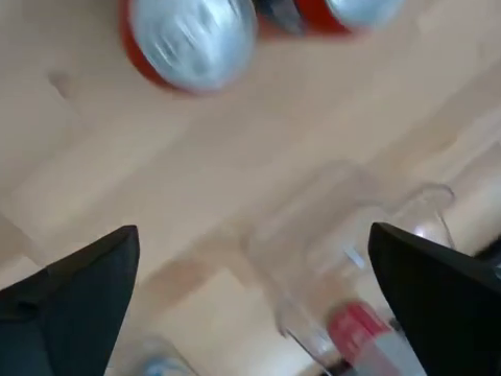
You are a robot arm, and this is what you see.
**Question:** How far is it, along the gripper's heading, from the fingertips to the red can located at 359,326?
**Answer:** 20.6 centimeters

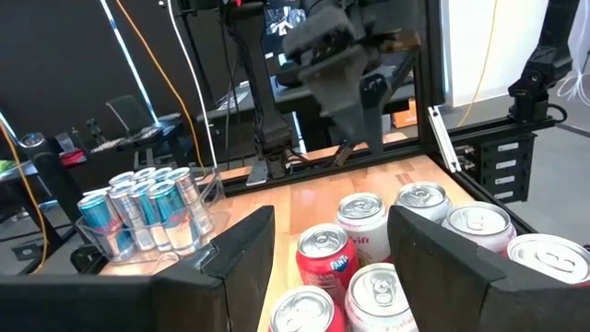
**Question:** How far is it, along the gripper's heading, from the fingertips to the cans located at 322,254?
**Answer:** 15.7 centimeters

